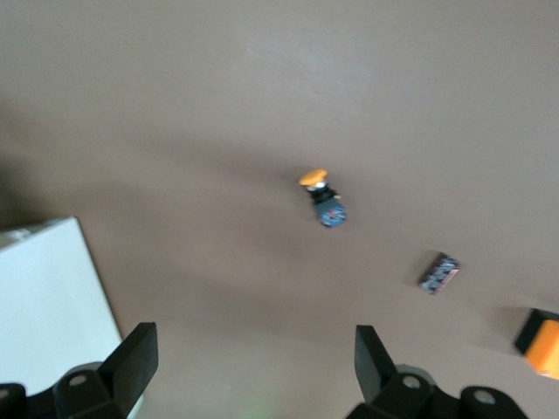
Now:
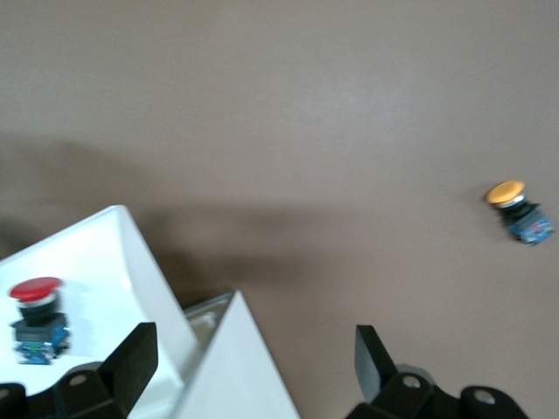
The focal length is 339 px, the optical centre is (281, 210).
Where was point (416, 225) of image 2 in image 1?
[239, 191]
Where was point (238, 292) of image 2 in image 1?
[73, 219]
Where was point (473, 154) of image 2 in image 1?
[297, 139]
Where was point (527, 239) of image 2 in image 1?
[324, 222]
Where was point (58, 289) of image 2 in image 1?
out of view
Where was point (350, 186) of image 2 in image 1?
[185, 144]
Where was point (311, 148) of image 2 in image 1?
[153, 101]
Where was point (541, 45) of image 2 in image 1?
[368, 52]
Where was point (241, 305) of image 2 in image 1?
[72, 231]
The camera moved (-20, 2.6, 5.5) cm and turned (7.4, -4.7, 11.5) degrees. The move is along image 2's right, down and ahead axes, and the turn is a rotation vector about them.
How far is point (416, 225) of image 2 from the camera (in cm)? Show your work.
Same point in image 1: (239, 191)
Lens distortion: small
With the camera's turn undone = (239, 191) rotated by (-7.4, 4.7, -11.5) degrees = (268, 241)
Disparity in x = 268 - 416 = -148 px
Pixels from centre = 268 - 281 = -13 px
Depth = (focal length * move right - pixels from centre * move ahead) / disparity = (339 * (-20) - (-13) * 5.5) / (-148) = (-6780 - (-71.5)) / (-148) = -6708.5 / (-148) = 45.3 cm
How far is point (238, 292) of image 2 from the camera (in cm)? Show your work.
Same point in image 1: (73, 219)
Lens distortion: small
With the camera's turn undone = (73, 219) rotated by (-7.4, 4.7, -11.5) degrees = (116, 299)
Disparity in x = 116 - 238 = -122 px
Pixels from centre = 116 - 281 = -165 px
Depth = (focal length * move right - pixels from centre * move ahead) / disparity = (339 * (-20) - (-165) * 5.5) / (-122) = (-6780 - (-907.5)) / (-122) = -5872.5 / (-122) = 48.1 cm
